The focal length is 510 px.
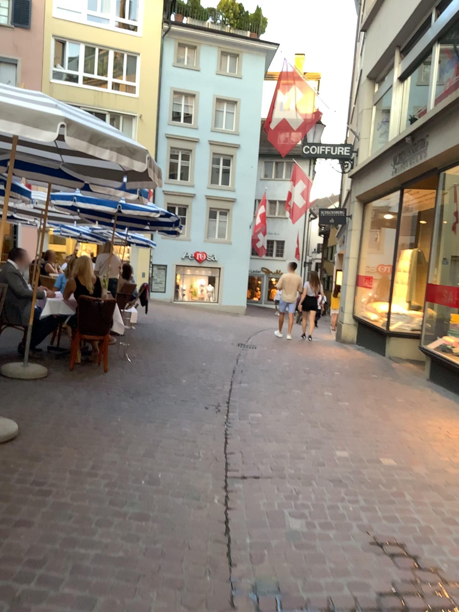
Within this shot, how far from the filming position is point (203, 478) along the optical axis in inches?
131

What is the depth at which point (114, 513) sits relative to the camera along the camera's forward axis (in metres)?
2.71

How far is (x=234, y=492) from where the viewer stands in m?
3.16

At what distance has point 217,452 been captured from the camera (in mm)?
3824

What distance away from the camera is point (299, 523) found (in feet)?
9.22

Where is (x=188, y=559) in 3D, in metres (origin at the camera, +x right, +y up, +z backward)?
(-0.19, -1.22, -2.39)

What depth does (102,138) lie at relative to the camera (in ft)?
9.27

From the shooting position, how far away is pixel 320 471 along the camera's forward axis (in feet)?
11.7

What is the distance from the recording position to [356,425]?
14.9 ft

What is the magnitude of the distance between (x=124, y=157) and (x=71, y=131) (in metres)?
0.32

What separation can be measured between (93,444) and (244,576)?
5.51 ft

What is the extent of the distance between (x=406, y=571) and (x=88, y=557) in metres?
1.47

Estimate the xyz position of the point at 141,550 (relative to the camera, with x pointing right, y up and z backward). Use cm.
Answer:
(-41, -119, -242)

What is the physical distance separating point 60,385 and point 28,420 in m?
1.07

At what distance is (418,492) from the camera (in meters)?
3.27

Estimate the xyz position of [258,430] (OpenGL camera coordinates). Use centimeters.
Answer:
(25, -112, -435)
